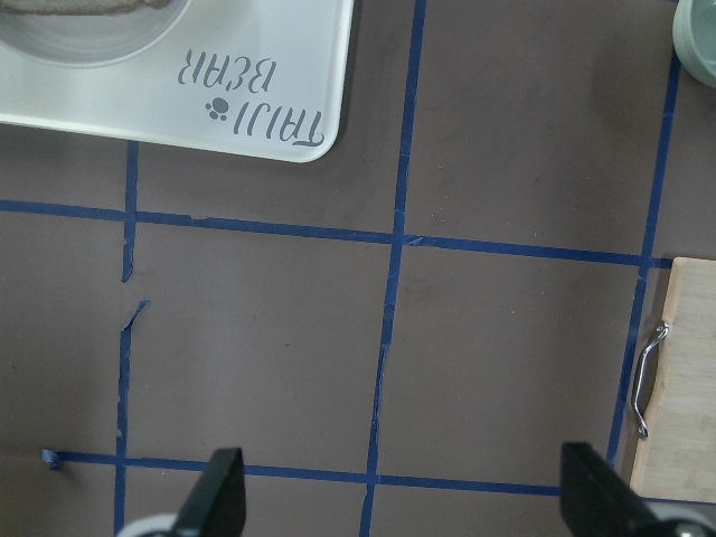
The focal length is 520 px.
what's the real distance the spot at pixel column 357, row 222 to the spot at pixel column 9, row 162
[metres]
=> 0.315 m.
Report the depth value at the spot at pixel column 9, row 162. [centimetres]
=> 46.1 cm.
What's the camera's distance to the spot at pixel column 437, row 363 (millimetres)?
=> 499 mm.
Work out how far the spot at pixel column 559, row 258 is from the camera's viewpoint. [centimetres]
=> 48.8 cm.
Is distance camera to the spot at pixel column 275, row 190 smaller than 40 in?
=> Yes.
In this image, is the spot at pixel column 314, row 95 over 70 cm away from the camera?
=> No.
